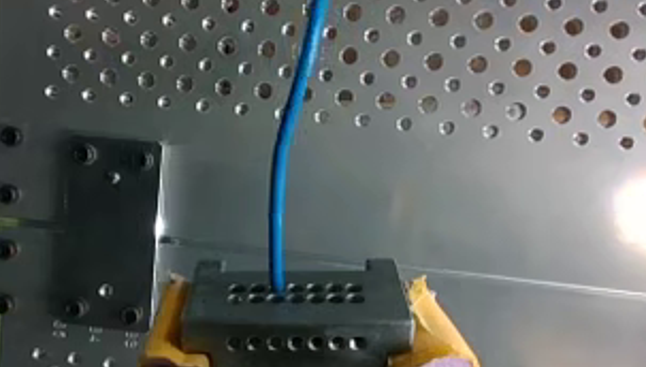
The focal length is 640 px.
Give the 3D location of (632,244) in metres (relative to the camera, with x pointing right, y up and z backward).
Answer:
(0.143, -0.029, -0.308)

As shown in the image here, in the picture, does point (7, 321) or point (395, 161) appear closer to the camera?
point (395, 161)

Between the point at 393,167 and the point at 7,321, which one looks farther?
the point at 7,321

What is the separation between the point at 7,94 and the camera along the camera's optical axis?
32.7cm

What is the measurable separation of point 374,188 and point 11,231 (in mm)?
192

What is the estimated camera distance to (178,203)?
1.063 feet

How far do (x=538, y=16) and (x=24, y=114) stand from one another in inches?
10.11

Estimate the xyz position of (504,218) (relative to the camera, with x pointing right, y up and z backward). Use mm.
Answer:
(86, -17, -312)

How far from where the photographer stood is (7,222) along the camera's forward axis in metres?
0.33

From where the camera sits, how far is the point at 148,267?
0.32 m

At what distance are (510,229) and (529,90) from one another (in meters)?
0.07

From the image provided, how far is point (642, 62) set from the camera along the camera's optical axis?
30.3 cm

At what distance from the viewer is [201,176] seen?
32.2 centimetres

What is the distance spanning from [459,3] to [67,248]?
0.23m

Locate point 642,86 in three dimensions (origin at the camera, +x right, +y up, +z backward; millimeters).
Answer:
(144, 44, -304)

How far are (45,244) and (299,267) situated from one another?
13.5 cm

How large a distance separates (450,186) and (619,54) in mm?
94

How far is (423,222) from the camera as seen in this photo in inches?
12.41

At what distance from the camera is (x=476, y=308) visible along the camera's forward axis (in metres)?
0.32

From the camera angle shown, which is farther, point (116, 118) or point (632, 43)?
point (116, 118)

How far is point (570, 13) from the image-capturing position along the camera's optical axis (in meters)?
0.30
